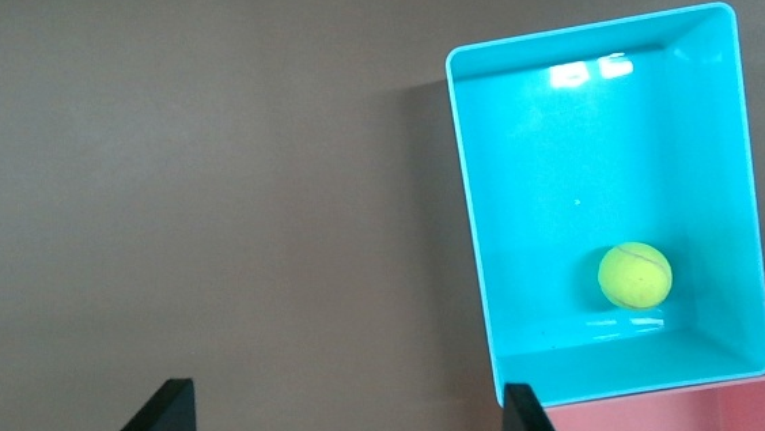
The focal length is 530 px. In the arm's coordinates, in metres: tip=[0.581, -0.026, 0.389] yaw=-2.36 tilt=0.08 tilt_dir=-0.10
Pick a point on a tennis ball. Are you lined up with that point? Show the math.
Tennis ball: at (633, 269)
Going straight down, the gripper lands at: (393, 240)
Gap right in the picture ~ 0.231 m
Gap up in the picture ~ -0.023 m
Picture right, in the arm's axes = (cos(yaw), sin(yaw)) = (cos(-2.36), sin(-2.36)) = (-0.710, -0.704)
Picture up, in the arm's axes = (-sin(yaw), cos(yaw)) = (0.704, -0.710)
Move = gap right * picture right + gap up * picture up = 0.231 * (-0.710, -0.704) + (-0.023) * (0.704, -0.710) = (-0.180, -0.146) m
Target = tip + move = (0.581, -0.026) + (-0.180, -0.146) = (0.401, -0.172) m
Length of the move = sqrt((-0.180)**2 + (-0.146)**2) = 0.232 m
Lined up (within 0.02 m)? 0.232 >= 0.02, so no
